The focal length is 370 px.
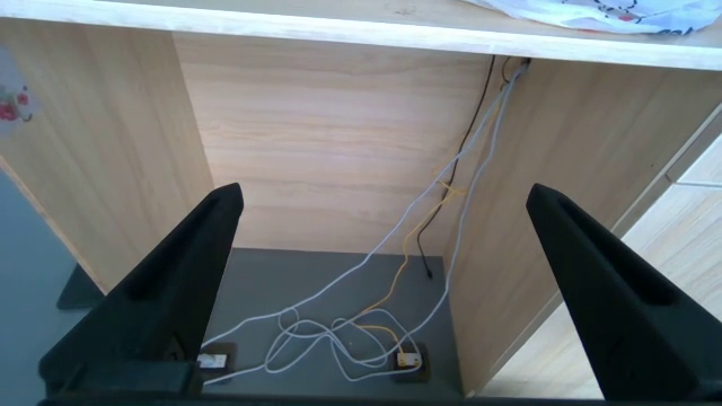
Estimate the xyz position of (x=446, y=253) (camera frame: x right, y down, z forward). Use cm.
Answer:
(30.4, 16.0, 134.8)

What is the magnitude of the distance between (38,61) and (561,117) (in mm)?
822

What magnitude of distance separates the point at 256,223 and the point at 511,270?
2.730 ft

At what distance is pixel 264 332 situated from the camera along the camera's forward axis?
46.62 inches

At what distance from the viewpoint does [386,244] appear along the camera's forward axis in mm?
1346

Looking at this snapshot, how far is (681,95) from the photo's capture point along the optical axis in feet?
1.486

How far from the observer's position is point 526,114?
0.814 metres

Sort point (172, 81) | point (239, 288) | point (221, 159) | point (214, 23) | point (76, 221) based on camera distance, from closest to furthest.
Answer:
point (214, 23) < point (76, 221) < point (172, 81) < point (221, 159) < point (239, 288)

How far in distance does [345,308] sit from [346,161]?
0.489m

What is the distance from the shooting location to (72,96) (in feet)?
1.865

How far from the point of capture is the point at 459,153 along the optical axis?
1047 millimetres

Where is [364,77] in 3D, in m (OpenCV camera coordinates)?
(0.010, -0.315, 0.903)

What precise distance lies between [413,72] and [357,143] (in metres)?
0.247

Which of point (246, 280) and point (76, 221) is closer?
point (76, 221)

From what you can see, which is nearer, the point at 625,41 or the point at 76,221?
the point at 625,41

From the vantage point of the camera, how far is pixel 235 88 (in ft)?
3.046

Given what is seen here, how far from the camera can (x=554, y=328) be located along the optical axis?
739mm

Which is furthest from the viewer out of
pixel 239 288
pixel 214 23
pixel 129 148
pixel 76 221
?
pixel 239 288

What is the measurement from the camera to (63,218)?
1.874 feet

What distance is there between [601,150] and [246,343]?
105.5cm

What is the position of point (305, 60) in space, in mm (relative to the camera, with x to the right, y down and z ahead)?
(-129, -344, 875)

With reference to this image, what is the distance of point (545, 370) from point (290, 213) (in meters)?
0.843

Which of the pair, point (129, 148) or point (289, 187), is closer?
point (129, 148)
